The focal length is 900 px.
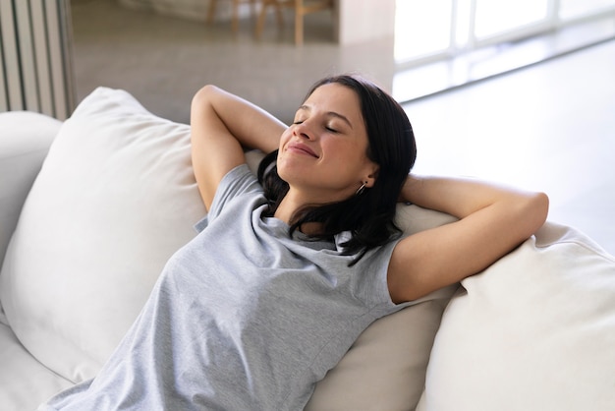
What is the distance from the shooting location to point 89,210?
5.95ft

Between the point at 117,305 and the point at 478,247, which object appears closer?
the point at 478,247

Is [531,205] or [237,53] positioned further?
[237,53]

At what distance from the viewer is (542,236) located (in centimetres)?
138

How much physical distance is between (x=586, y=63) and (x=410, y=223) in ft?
15.4

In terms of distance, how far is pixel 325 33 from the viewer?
493 centimetres

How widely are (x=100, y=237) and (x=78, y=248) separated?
0.06 m

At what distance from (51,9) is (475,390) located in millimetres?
2629

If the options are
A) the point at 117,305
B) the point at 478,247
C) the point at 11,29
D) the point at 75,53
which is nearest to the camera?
the point at 478,247

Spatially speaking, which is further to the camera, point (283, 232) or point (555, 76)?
point (555, 76)

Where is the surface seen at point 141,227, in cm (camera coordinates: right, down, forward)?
(-32, 4, 175)

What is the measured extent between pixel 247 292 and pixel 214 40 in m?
3.63

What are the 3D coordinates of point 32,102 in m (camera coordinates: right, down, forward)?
(-1.05, -0.39, 3.46)

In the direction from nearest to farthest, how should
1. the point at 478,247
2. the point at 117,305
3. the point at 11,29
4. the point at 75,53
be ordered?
the point at 478,247, the point at 117,305, the point at 11,29, the point at 75,53

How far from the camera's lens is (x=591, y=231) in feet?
10.9

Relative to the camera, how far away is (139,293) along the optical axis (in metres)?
1.70

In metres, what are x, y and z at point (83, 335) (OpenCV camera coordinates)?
(-0.43, 0.25, 1.72)

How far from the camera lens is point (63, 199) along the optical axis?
6.12 feet

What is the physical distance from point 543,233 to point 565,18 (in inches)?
225

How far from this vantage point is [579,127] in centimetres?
454

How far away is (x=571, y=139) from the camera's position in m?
4.38

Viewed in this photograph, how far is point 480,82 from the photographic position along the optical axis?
5320mm
